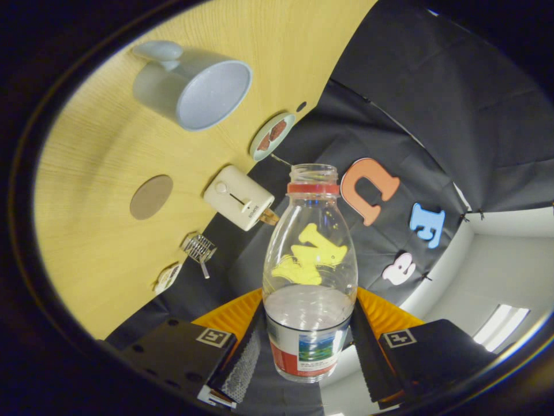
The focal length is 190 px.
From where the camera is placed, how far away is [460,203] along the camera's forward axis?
910 millimetres

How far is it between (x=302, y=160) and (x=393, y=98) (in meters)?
0.619

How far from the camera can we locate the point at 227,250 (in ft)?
2.831

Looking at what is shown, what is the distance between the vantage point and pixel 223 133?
0.364 m

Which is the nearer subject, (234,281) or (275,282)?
(275,282)

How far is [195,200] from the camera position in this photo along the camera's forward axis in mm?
483

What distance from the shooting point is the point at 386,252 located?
3.051ft

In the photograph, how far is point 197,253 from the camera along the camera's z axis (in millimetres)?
601

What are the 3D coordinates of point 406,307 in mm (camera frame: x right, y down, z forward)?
(1003, 924, 1049)

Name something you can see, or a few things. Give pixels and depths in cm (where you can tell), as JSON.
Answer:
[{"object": "bottle", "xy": [309, 272], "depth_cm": 9.6}, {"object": "wooden table", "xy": [101, 173]}]

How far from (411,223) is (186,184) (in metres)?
1.144

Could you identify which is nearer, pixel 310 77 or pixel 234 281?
pixel 310 77

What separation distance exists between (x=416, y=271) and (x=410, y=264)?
0.394 ft

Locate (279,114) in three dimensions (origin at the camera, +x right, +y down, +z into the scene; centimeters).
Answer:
(-0.6, -32.5, 51.3)

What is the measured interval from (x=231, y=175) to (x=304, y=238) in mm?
431

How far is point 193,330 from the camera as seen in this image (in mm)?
67

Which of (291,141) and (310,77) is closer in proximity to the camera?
(310,77)

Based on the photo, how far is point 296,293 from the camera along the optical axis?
0.313 feet
